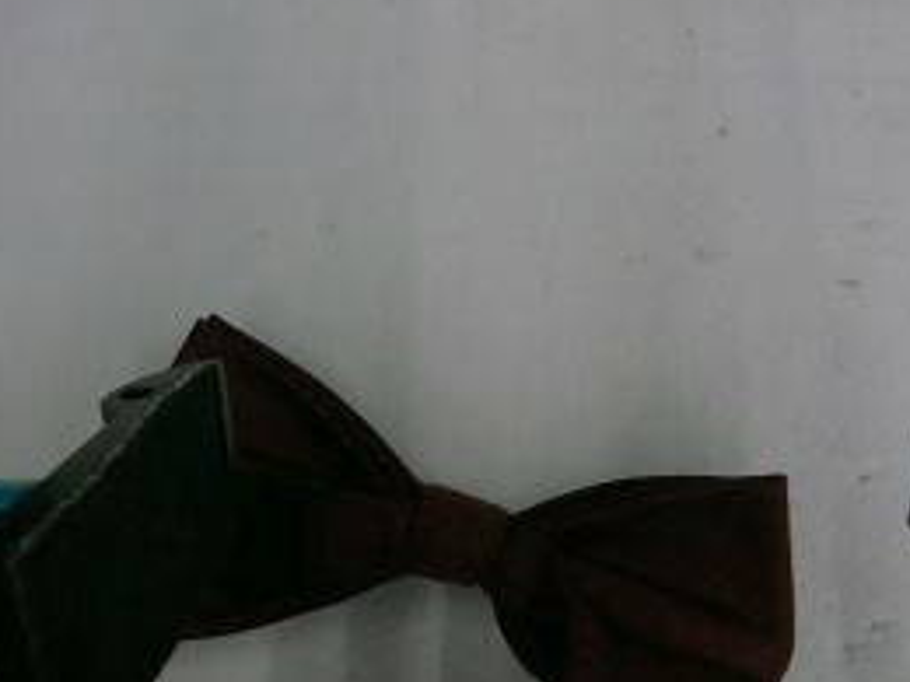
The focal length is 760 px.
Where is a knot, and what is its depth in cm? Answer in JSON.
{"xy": [460, 526], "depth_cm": 13.2}
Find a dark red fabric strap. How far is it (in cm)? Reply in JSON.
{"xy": [635, 575], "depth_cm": 13.0}
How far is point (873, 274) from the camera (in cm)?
16.4
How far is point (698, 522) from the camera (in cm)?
12.9
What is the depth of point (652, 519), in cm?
13.0
